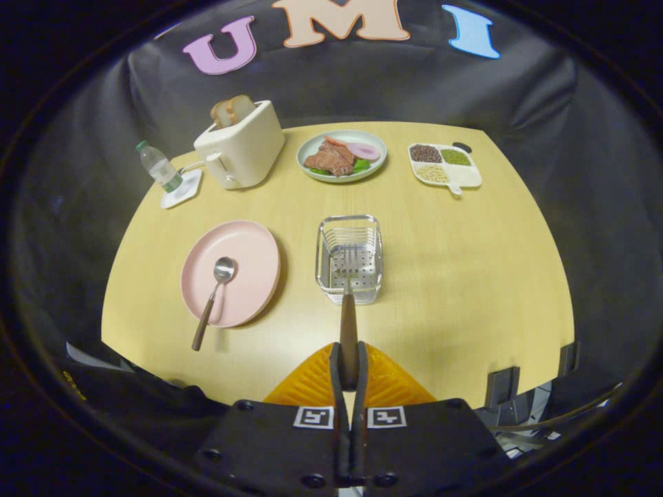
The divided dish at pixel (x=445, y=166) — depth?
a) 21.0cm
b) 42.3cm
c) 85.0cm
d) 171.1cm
b) 42.3cm
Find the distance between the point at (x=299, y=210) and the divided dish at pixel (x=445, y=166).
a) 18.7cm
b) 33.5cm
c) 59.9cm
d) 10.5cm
b) 33.5cm
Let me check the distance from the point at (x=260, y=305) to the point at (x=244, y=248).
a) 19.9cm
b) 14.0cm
b) 14.0cm
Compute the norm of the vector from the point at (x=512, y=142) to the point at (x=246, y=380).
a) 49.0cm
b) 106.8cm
b) 106.8cm
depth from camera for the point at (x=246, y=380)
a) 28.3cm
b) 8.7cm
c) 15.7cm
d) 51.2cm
a) 28.3cm
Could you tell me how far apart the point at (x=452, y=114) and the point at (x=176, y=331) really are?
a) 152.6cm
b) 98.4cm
b) 98.4cm
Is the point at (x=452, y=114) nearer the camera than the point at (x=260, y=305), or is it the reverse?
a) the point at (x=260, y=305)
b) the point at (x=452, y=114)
a) the point at (x=260, y=305)
